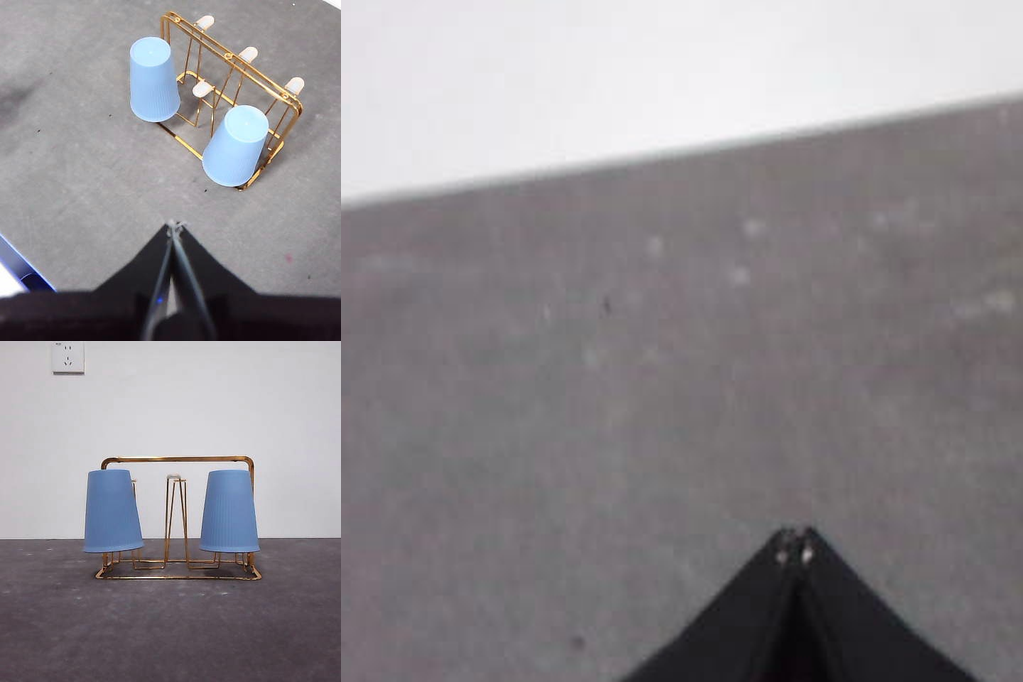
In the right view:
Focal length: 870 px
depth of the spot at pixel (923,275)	45.6 centimetres
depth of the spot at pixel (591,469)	35.8 centimetres
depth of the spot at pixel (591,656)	27.3 centimetres
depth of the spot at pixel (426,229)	64.5 centimetres
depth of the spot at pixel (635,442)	36.9 centimetres
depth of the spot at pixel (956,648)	24.6 centimetres
